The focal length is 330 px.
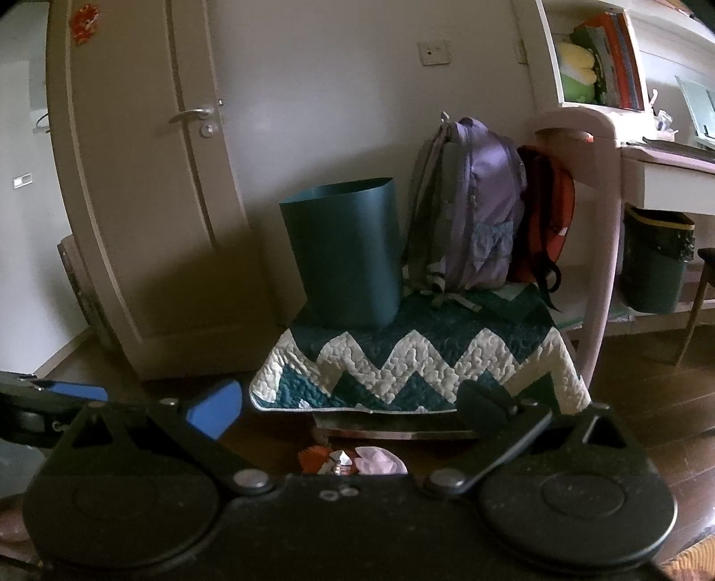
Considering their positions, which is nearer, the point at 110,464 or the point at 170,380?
the point at 110,464

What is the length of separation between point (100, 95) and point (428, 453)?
1572 mm

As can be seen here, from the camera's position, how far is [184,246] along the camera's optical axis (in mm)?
1043

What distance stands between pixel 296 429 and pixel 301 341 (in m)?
0.403

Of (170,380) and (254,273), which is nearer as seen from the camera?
(254,273)

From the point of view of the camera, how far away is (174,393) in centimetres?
121.6

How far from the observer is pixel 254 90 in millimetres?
882

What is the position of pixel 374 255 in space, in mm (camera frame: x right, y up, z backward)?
(47, 85, -618)

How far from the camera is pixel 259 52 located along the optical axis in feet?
2.672

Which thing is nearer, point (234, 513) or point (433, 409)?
point (234, 513)

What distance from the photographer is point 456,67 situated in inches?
29.81

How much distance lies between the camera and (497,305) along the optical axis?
0.681m

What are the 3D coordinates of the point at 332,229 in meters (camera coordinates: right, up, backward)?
(-0.032, 0.129, -0.599)

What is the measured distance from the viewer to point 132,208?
965 millimetres

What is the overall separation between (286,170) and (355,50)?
448mm

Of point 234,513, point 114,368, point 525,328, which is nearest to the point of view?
point 234,513

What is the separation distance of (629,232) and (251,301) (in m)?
1.280

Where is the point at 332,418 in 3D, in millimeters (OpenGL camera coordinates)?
(-44, -307, -826)

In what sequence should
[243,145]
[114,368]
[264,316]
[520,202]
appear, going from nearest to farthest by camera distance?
[520,202]
[243,145]
[264,316]
[114,368]

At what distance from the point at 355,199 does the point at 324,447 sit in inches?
25.70

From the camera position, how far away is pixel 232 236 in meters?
1.035

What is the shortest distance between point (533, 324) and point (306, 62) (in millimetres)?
950

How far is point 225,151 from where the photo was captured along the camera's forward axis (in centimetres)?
90.8
